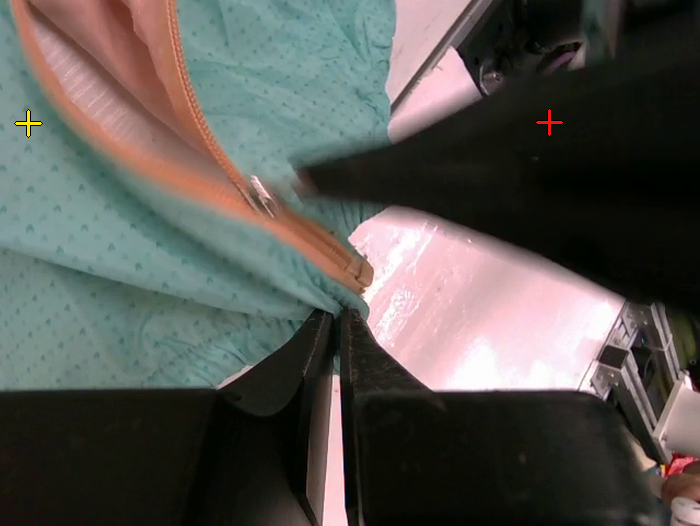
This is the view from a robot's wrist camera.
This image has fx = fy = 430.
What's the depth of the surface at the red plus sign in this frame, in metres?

0.077m

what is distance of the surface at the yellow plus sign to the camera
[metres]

0.163m

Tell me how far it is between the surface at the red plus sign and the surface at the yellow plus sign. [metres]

0.184m

